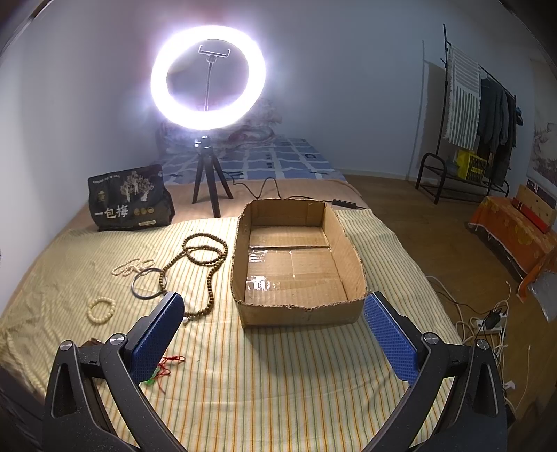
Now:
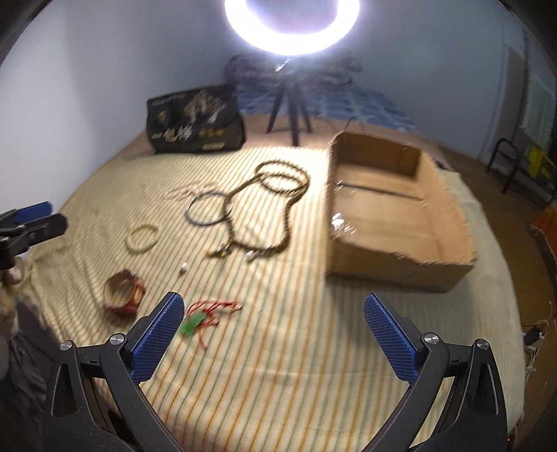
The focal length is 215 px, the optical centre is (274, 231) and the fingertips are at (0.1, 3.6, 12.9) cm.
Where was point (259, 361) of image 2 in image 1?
[204, 396]
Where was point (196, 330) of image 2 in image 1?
[155, 380]
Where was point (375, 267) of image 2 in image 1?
[275, 317]
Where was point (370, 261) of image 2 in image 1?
[270, 314]
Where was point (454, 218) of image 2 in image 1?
[352, 260]
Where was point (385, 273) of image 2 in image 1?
[286, 320]
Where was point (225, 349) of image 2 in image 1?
[178, 391]
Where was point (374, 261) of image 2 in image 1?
[273, 313]
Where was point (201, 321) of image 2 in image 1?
[157, 373]
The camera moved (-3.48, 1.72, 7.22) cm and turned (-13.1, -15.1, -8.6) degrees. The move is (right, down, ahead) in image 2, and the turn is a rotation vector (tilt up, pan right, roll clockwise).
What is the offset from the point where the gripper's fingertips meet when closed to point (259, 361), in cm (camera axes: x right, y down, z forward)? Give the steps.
Match in image 1: (204, 396)
Lens distortion: too large to triangulate
Depth ~ 16.2 cm
Right of the camera ~ -1.2 cm
Down from the camera ~ 11.3 cm
Offset = (right, down, depth) - fingertips = (-1.2, 11.3, 16.2) - (0.1, 3.6, 12.9) = (-1.3, 7.7, 3.3) cm
Between the fingers? no
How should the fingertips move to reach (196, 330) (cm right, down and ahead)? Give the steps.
Match in image 1: (155, 380)
Lens distortion: too large to triangulate
Depth ~ 18.1 cm
Right of the camera ~ -7.4 cm
Down from the camera ~ 9.5 cm
Offset = (right, down, depth) - fingertips = (-7.4, 9.5, 18.1) - (0.1, 3.6, 12.9) = (-7.5, 5.9, 5.2) cm
Between the fingers? no
